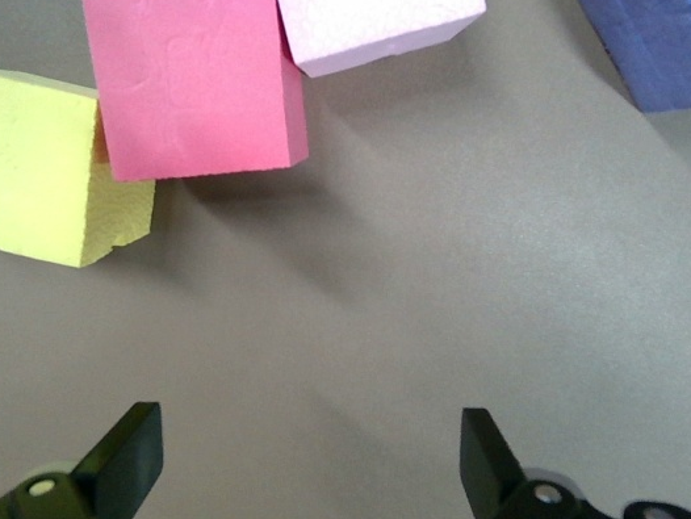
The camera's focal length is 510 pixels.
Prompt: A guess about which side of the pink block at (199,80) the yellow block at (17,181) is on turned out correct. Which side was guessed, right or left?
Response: left

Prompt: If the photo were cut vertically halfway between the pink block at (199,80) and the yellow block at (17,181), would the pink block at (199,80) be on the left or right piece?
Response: right

